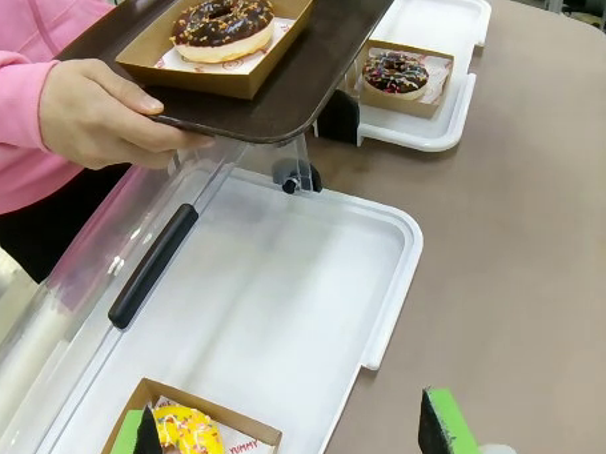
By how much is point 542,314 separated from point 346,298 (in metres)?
0.21

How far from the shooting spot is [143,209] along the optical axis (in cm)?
53.9

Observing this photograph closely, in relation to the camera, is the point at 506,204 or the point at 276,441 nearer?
the point at 276,441

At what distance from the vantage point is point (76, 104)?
32.7 cm

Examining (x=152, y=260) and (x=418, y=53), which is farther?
(x=418, y=53)

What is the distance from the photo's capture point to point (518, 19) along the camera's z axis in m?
0.81

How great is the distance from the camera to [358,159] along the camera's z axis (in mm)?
605

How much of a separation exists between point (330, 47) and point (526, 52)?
0.52m

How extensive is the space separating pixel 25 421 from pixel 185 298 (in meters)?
0.22

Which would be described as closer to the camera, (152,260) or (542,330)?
(152,260)

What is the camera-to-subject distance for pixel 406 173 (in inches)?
23.01

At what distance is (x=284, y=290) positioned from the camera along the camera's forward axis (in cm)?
49.2

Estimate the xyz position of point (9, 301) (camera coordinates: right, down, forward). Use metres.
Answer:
(-1.128, 0.273, 1.600)

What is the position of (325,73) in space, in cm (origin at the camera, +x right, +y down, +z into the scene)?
(1.9, -12.3, 37.4)

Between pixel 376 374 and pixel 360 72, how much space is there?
430 mm

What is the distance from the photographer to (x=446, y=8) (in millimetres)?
814

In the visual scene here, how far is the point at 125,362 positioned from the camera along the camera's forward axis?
454 millimetres

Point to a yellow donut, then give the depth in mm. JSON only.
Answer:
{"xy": [189, 453], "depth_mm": 366}
